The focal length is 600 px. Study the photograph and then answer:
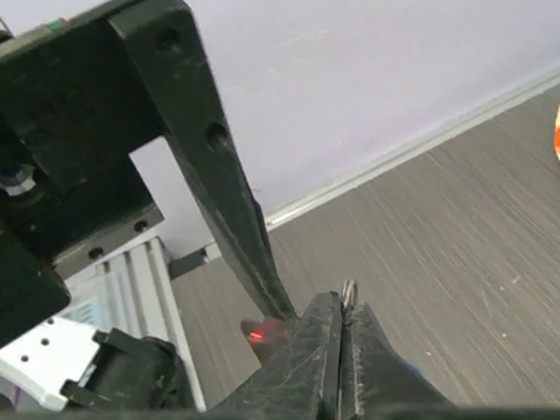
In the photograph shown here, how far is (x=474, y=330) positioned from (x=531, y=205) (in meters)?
0.176

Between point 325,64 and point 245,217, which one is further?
point 325,64

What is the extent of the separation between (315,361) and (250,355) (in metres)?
0.546

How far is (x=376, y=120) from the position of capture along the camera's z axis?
32.60 inches

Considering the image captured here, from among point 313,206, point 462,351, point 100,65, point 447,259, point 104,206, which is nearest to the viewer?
point 100,65

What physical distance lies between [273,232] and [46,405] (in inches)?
13.94

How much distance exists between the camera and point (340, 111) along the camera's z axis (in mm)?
802

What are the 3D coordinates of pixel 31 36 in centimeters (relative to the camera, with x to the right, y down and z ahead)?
(-6.8, -4.8, 17.7)

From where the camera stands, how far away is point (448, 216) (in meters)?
0.673

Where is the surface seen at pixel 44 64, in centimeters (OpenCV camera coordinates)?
(-6.5, -4.1, 17.8)

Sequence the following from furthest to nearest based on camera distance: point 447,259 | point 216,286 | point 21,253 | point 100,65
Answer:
point 216,286 > point 447,259 > point 21,253 > point 100,65

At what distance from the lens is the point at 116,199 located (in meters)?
0.238

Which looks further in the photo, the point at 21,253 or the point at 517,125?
the point at 517,125

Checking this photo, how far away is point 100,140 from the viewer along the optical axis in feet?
0.659

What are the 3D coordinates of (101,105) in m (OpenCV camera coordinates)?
(-0.054, -0.032, 0.194)

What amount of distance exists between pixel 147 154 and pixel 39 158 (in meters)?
0.568

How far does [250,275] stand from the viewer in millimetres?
200

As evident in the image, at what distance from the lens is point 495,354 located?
1.732ft

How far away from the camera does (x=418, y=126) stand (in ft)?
2.803

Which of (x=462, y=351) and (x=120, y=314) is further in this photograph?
(x=120, y=314)

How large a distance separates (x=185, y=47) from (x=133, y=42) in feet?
0.050

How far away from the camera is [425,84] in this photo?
81.8cm

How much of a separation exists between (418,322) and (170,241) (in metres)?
0.380
